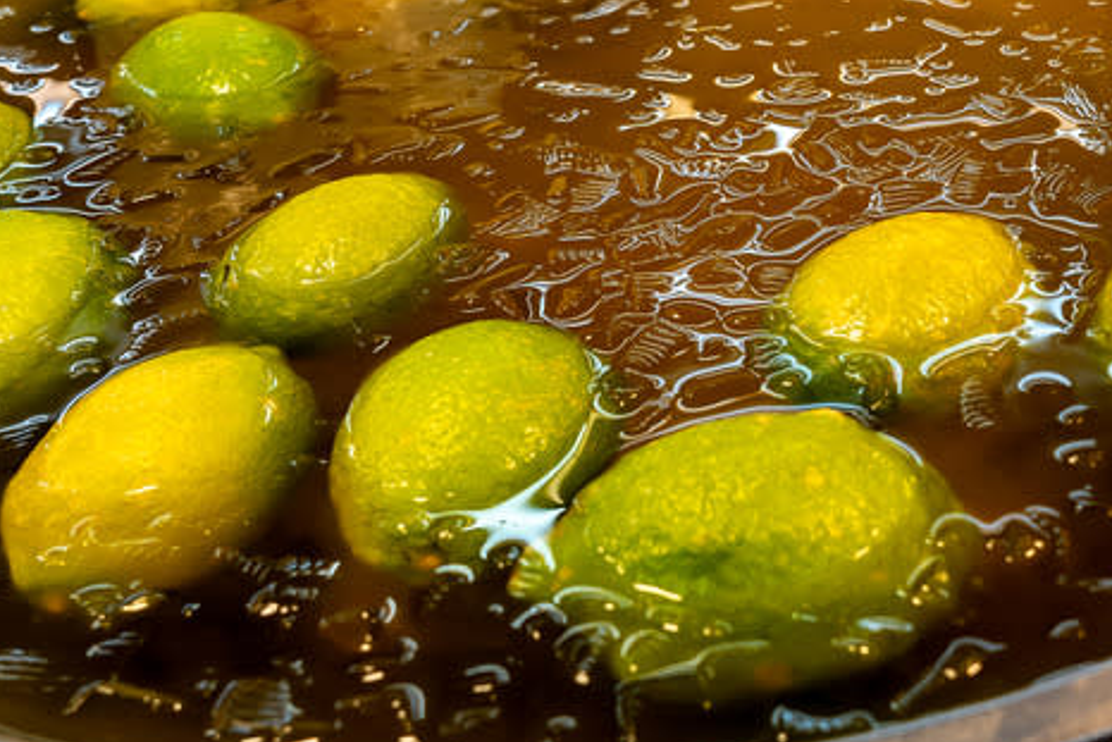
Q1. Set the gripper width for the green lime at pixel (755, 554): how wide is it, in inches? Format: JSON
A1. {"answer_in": 1.9}

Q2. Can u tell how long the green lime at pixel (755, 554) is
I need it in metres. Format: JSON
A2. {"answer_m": 0.082}

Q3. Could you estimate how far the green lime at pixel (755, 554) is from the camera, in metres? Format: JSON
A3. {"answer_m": 0.322}

